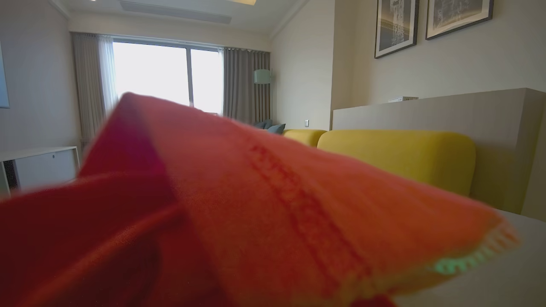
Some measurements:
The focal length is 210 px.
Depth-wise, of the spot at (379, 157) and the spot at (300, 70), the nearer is the spot at (379, 157).
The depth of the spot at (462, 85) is 1.34 m.
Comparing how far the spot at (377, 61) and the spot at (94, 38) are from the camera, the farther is the spot at (94, 38).
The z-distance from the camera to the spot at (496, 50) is 1.17 m.
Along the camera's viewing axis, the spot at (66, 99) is 2.61 m out.
